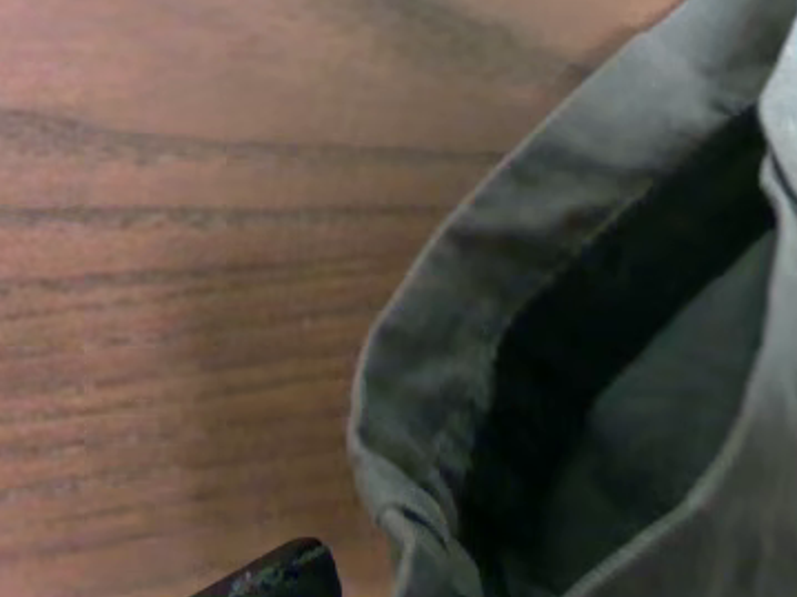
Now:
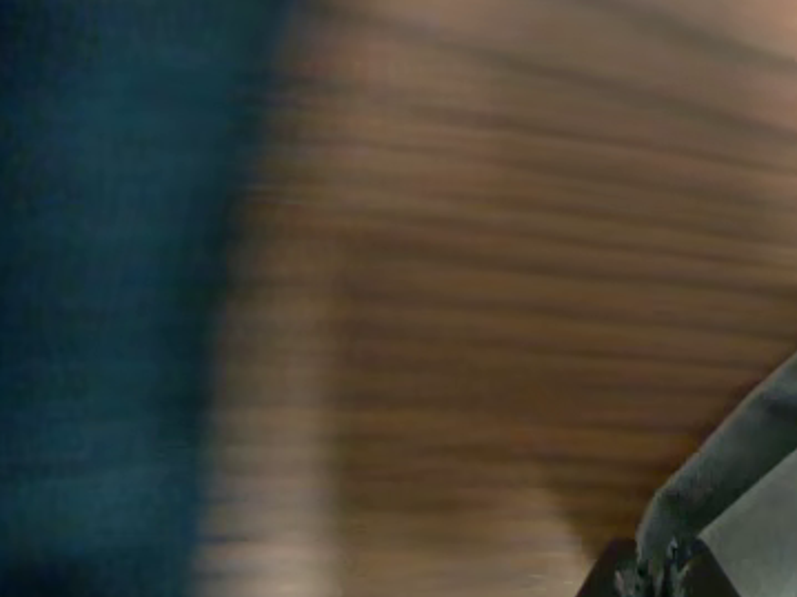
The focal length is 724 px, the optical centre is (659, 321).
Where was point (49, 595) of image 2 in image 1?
out of view
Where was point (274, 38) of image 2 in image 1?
out of view
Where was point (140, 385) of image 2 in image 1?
out of view
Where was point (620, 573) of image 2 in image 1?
on the gripper
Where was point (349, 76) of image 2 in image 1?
out of view
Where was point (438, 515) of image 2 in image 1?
out of view
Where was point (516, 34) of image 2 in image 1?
out of view
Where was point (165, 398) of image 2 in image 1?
out of view
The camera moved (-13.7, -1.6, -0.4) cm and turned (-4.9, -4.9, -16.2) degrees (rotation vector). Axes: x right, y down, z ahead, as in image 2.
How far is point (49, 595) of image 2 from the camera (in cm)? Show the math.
In image 1: out of view, so can't triangulate
Depth by eye ≈ 9.6 cm
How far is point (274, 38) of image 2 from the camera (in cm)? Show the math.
In image 1: out of view, so can't triangulate
Depth by eye ≈ 10.5 cm
